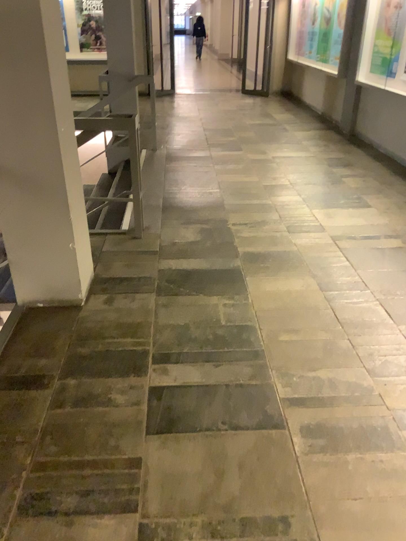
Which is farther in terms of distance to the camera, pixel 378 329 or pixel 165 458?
pixel 378 329

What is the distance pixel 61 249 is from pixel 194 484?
1477 millimetres

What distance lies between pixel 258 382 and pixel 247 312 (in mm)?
580

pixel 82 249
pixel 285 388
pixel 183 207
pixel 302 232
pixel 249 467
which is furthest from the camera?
pixel 183 207

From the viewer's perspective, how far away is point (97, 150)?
2770mm

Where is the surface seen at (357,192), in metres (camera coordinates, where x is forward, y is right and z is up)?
(4.54, 1.57, 0.73)

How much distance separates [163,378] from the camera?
210cm

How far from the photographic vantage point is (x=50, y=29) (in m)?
2.03

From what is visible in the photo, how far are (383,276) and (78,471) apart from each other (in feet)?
7.30

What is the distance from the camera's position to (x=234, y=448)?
1.76 meters

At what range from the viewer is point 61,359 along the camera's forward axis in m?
2.22

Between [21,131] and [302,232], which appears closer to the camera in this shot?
[21,131]

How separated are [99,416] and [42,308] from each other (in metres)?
0.94

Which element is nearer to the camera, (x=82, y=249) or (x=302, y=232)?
(x=82, y=249)

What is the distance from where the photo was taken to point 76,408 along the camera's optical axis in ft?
6.36

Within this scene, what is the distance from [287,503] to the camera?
1548 millimetres

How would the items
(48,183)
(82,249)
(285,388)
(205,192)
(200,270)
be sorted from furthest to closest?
(205,192)
(200,270)
(82,249)
(48,183)
(285,388)

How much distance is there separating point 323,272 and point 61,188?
1.77m

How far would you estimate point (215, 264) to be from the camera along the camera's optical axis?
10.2ft

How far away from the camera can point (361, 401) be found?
1983 millimetres

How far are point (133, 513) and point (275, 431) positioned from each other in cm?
64

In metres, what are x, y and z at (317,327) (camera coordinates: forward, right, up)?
(2.49, 0.64, -0.35)

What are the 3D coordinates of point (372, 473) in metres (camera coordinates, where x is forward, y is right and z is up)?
(1.66, 0.63, -0.77)
